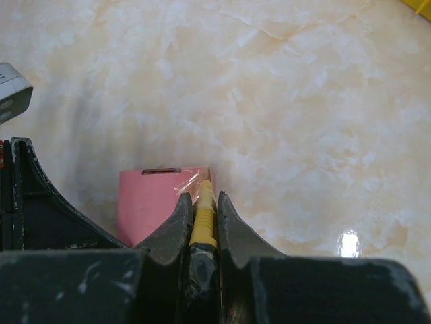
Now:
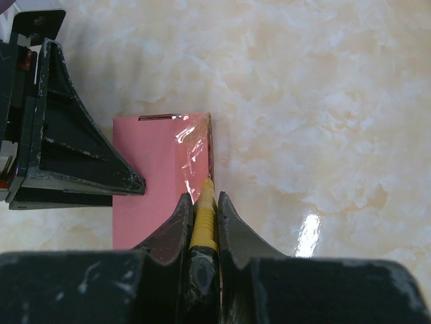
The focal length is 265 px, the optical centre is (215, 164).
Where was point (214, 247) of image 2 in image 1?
on the gripper
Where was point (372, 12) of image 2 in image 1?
[352, 47]
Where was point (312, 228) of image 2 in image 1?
hidden
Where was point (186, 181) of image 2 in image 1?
hidden
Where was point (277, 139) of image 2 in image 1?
[279, 188]
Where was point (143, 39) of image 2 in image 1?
[137, 112]
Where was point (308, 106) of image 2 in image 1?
[305, 151]
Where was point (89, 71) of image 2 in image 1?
[93, 150]
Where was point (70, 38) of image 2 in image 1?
[73, 123]
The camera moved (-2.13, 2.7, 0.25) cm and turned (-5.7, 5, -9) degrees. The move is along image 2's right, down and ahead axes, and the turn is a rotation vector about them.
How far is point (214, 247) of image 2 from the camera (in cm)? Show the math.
In image 1: it moves with the camera, so can't triangulate
Estimated depth ≈ 9.2 cm
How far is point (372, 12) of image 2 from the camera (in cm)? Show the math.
In image 1: (352, 47)
Lens distortion: small
Corrected for the turn = (352, 47) rotated by (5.7, -5, 9) degrees = (348, 42)
Parallax in y = 42 - 12 = 30 px
Pixels from centre = 42 - 164 = -122 px
Depth = (focal length · move down - pixels from centre · move ahead) / parallax = (265 · 2.7 - (-122) · 0.25) / 30 = (715.5 - (-30.5)) / 30 = 746 / 30 = 24.9 cm
